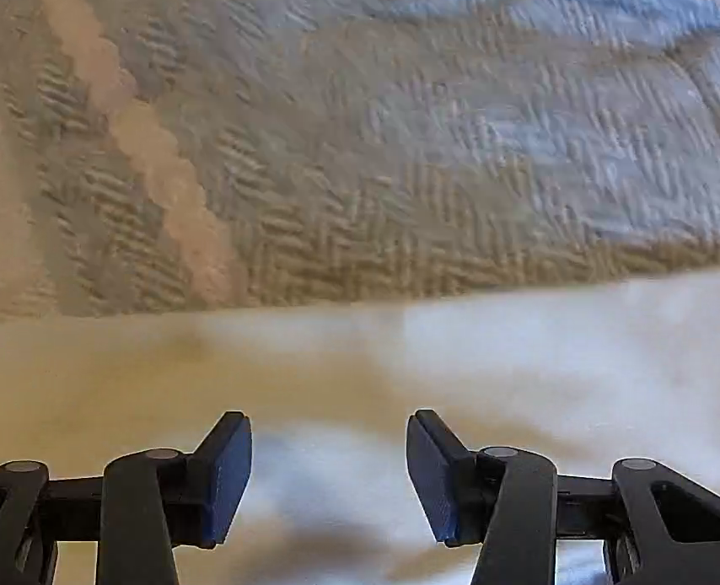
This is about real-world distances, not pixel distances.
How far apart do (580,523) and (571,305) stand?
15.5cm

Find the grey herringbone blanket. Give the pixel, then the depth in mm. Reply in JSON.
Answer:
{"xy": [451, 96], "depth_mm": 277}

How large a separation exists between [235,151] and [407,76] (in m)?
0.089

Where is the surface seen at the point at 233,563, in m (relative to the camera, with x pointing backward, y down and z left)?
(-0.179, 0.086, 0.039)

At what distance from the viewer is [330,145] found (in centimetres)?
26.4

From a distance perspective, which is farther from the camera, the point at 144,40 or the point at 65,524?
the point at 144,40

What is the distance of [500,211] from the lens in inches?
9.80

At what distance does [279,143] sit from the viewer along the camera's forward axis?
0.265 meters

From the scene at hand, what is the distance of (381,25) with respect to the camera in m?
0.292

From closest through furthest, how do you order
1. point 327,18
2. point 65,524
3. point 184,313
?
point 65,524 → point 184,313 → point 327,18

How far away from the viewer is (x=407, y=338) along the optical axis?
22.4 cm

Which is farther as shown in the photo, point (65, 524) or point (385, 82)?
point (385, 82)

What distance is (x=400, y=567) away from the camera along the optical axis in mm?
182

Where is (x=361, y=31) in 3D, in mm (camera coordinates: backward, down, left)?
(-291, -130, -2)

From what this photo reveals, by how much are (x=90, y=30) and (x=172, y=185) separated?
13.6cm

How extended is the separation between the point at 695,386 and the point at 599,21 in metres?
0.192

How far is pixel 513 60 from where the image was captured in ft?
0.934

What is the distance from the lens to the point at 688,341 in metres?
0.219
